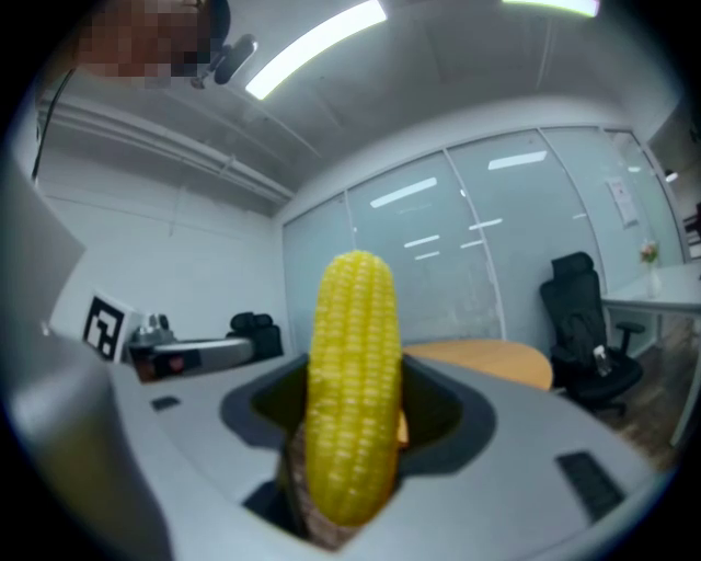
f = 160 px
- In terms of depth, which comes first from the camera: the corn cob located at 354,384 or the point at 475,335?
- The corn cob located at 354,384
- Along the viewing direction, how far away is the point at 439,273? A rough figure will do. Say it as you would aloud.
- One hundred twenty centimetres
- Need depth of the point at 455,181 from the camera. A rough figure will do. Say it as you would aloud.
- One hundred fifteen centimetres
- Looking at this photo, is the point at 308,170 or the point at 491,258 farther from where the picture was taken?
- The point at 308,170
